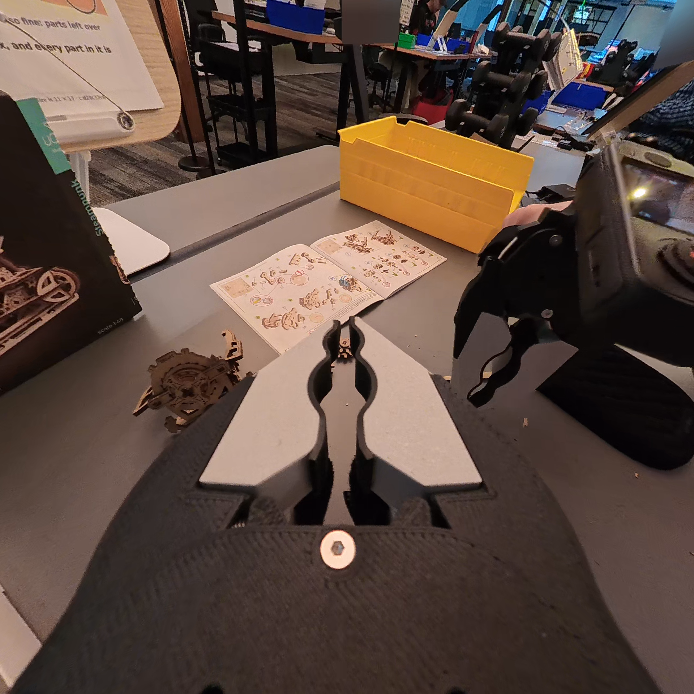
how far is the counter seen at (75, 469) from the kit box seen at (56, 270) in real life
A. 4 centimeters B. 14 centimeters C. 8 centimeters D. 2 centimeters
B.
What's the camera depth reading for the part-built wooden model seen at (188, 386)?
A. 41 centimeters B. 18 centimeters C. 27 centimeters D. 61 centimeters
B.
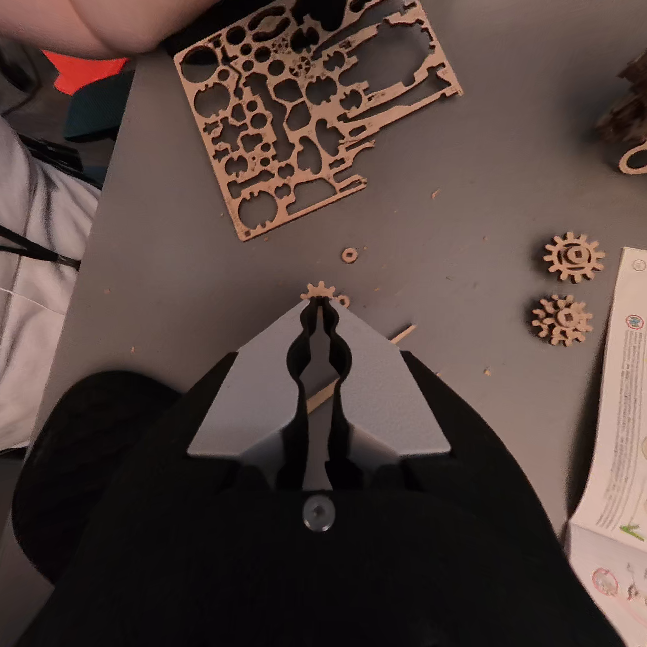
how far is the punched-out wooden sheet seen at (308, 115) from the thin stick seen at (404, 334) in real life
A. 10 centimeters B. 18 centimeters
B.
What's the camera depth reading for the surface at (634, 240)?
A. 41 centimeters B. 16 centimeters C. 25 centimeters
B.
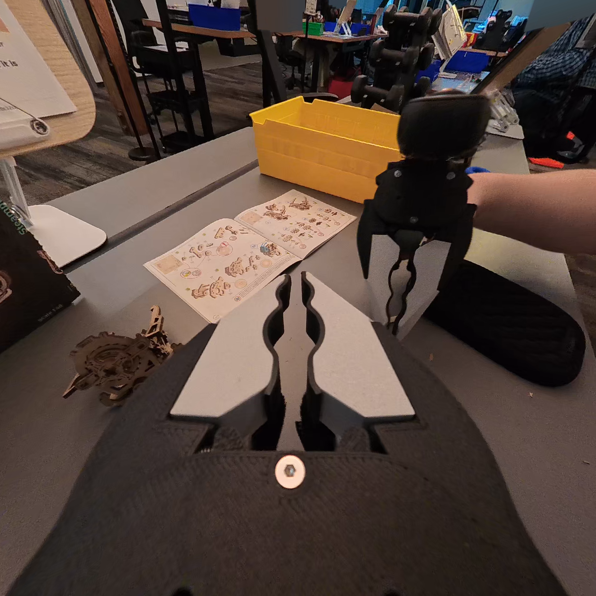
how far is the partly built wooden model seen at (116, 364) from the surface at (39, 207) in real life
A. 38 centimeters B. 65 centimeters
A.
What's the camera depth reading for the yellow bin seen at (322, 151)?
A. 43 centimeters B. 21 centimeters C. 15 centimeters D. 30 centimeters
A.
